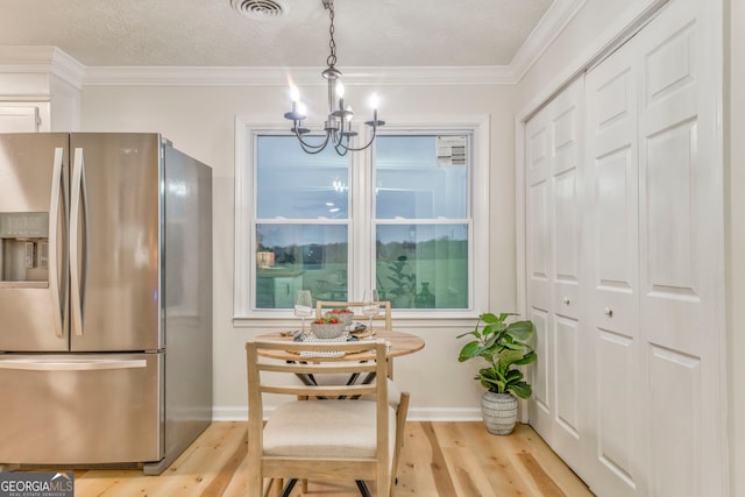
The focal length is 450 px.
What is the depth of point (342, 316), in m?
2.455
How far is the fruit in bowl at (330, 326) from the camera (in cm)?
220.7
